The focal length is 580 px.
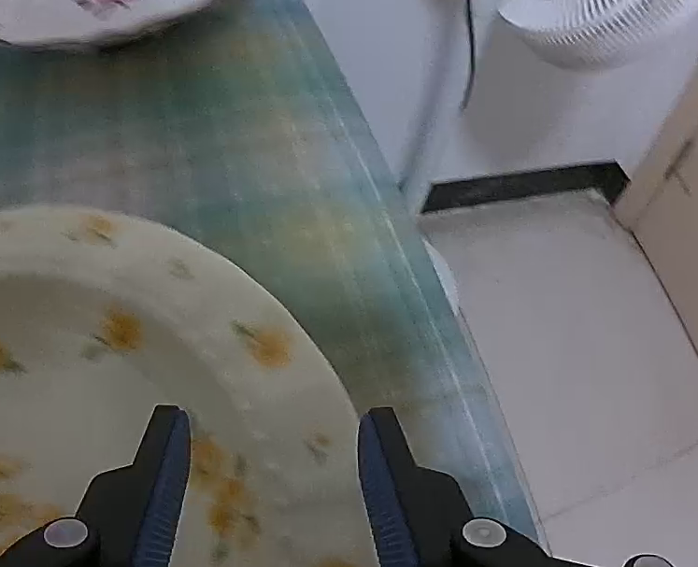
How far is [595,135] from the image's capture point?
1110mm

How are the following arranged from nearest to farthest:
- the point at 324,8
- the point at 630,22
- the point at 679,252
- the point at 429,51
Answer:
the point at 630,22
the point at 324,8
the point at 429,51
the point at 679,252

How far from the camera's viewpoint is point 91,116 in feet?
0.810

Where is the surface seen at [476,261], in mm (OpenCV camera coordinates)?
(257, -44, 1145)

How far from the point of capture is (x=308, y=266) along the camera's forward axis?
8.42 inches

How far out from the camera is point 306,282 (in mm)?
210

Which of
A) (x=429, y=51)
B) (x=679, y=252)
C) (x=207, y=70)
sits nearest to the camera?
(x=207, y=70)

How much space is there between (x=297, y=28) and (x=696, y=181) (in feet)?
3.327

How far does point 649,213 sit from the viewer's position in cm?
114.6

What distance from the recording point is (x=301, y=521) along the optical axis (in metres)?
0.127

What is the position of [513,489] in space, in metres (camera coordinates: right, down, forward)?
(0.056, 0.067, 0.177)

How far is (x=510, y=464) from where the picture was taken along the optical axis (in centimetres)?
18.2

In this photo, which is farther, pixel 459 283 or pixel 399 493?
pixel 459 283

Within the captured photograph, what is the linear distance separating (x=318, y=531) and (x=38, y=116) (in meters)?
0.233

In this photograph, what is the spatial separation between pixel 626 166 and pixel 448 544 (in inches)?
51.41

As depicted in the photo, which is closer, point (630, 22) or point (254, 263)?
point (254, 263)

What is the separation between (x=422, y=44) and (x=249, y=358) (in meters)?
0.746

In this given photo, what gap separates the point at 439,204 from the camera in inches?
45.47

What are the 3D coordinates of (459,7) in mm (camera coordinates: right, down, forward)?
(166, -388, 741)

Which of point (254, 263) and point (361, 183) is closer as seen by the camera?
point (254, 263)

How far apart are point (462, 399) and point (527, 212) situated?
1111 mm

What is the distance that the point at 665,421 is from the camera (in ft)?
3.287

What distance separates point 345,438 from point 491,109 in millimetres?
932
